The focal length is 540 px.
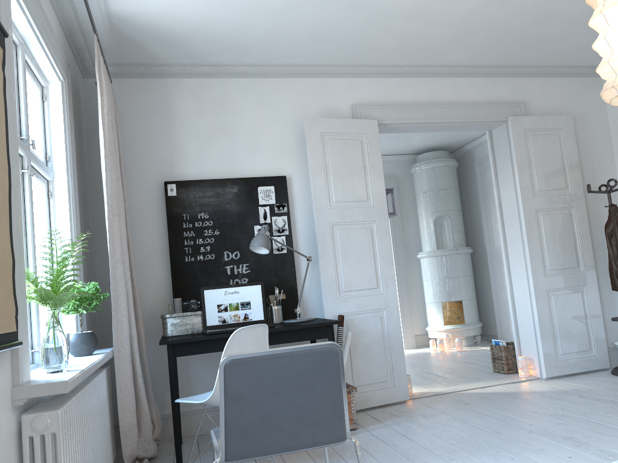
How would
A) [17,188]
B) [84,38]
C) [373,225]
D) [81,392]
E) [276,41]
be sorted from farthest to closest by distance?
[373,225] → [276,41] → [84,38] → [81,392] → [17,188]

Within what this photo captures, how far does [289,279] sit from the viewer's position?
4.21m

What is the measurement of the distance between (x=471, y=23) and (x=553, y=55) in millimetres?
1241

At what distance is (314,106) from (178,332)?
84.6 inches

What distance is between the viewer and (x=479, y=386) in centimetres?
458

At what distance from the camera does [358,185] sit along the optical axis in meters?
4.37

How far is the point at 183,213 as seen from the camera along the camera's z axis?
4074 millimetres

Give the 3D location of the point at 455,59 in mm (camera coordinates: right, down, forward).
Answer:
(1261, -1565, 4612)

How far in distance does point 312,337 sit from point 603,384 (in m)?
2.48

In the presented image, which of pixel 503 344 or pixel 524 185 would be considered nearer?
pixel 524 185

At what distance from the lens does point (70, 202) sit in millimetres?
3129

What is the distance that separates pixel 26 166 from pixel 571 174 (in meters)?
4.43

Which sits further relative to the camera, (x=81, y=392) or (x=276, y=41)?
(x=276, y=41)

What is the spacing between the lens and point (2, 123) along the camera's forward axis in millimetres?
1829

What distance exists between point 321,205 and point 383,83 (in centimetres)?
129

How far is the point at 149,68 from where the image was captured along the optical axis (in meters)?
4.11

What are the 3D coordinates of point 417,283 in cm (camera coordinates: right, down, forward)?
(159, 61, 779)

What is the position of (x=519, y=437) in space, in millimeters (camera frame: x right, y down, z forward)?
(1233, 1147, 3128)

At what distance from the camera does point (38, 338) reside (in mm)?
2511

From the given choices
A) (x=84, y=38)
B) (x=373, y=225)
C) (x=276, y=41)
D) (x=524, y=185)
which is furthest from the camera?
(x=524, y=185)

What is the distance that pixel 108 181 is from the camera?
3159 mm

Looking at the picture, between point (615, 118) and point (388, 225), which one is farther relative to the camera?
point (615, 118)

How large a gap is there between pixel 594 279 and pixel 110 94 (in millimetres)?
4311
